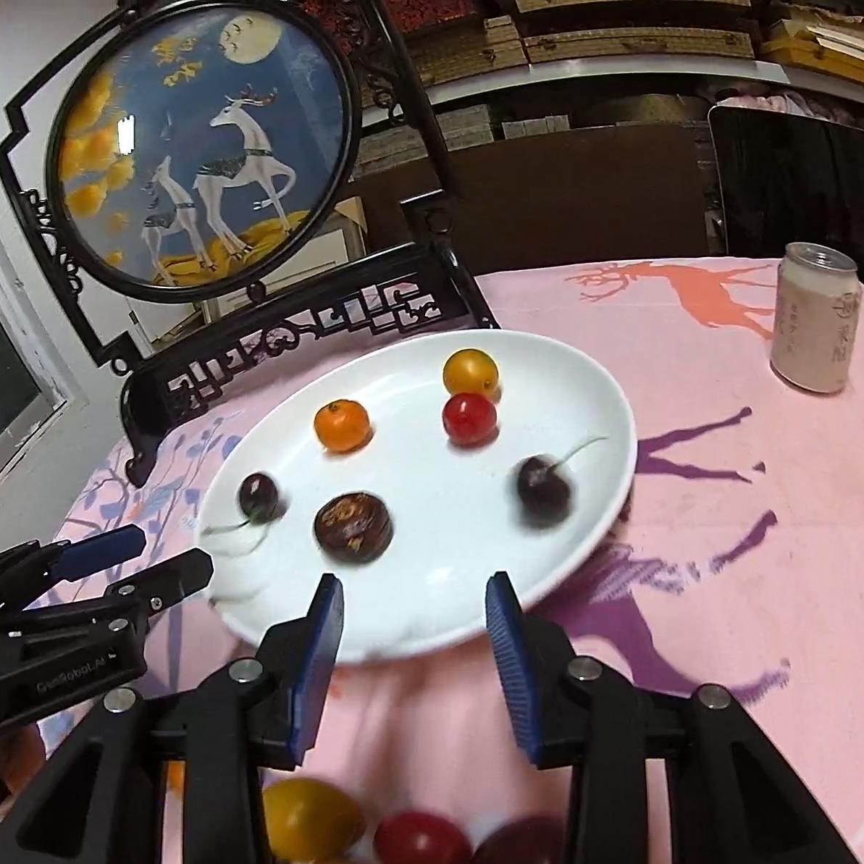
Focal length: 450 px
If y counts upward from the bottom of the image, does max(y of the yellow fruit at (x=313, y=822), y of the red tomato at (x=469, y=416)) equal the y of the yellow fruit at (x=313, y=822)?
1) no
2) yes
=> 1) no
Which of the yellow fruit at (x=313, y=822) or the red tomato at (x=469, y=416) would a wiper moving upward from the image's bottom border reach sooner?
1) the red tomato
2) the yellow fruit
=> 2) the yellow fruit
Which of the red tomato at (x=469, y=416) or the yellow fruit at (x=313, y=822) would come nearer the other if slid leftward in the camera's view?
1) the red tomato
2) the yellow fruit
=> 1) the red tomato
